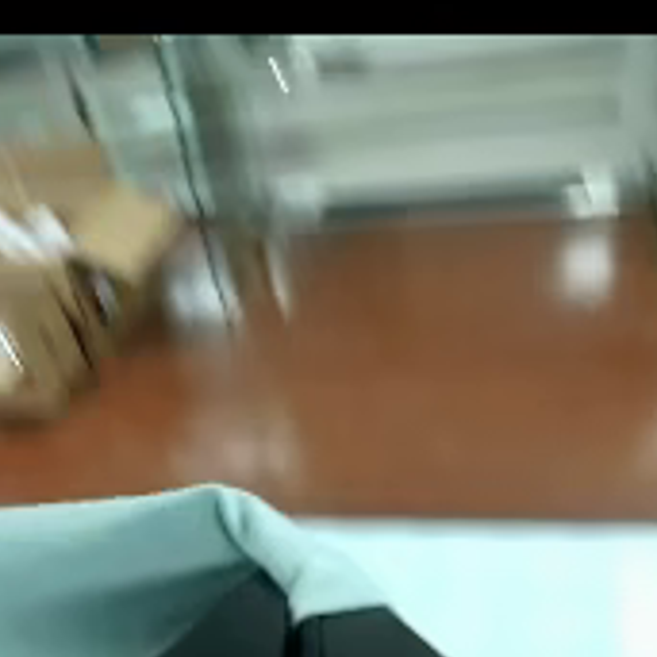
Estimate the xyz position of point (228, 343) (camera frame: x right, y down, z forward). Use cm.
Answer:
(-14.1, 2.2, 124.3)

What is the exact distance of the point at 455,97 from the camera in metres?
1.40

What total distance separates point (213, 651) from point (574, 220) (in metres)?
1.33

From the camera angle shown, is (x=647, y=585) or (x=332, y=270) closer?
(x=647, y=585)

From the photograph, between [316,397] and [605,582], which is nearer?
[605,582]

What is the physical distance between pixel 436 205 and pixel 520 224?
0.514 ft

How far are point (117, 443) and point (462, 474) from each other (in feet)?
1.43

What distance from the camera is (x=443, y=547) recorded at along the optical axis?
89.0 cm

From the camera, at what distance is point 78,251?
1190mm

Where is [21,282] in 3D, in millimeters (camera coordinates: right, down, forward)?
(-402, -61, 1147)

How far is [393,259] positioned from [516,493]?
1.726 feet

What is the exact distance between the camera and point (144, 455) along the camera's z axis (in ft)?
3.51

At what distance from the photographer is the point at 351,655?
0.446 feet

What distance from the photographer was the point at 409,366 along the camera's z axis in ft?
3.75

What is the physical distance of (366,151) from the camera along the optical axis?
147.0cm

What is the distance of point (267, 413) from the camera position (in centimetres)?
110.4

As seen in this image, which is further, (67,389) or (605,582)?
(67,389)

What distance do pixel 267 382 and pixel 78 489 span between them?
27.9 cm

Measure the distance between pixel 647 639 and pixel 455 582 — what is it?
0.18 meters

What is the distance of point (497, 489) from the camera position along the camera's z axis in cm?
94.3

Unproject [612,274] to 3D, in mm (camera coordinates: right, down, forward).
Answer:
(393, -73, 1252)
